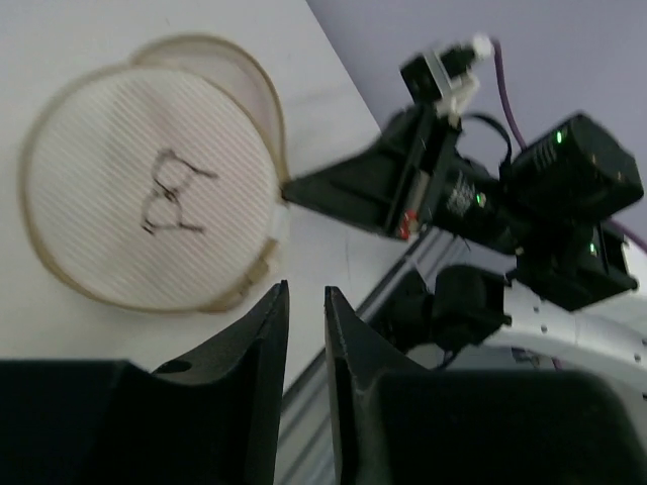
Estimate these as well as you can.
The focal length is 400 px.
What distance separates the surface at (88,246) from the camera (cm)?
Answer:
23.7 cm.
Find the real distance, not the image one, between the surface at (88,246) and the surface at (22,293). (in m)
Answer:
It's about 0.089 m.
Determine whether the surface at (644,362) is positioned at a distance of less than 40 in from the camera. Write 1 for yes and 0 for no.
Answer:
1
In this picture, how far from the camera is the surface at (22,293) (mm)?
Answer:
Looks like 278 mm.
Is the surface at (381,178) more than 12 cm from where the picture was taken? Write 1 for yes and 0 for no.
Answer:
1
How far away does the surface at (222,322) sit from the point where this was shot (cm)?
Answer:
About 37.5 cm.
